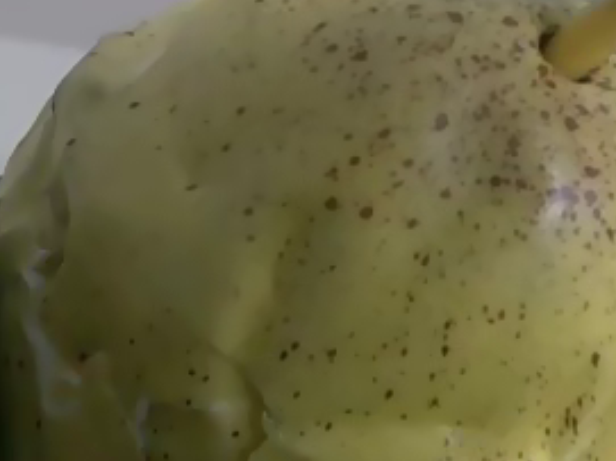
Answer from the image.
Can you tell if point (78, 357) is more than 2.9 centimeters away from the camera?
Yes.
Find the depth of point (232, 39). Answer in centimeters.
6.8 centimeters.
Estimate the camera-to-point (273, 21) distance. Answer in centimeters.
6.7 centimeters.
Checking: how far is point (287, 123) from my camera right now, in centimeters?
6.3 centimeters.
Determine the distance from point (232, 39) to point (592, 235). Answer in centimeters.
3.0 centimeters.
